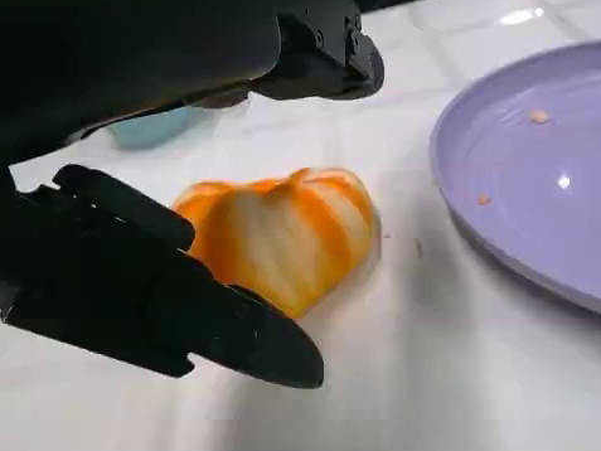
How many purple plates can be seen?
There is one purple plate in view.
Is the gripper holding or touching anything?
The gripper's jaws are open around a soft-looking striped item, but it isn't clear whether they are touching it.
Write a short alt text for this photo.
A black robot gripper reaches toward an orange and cream striped object on a white surface, with a purple dish nearby.
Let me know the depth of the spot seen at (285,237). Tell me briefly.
Approximately 18.8 cm.
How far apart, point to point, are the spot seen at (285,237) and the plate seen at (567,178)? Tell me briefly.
About 14.2 cm.
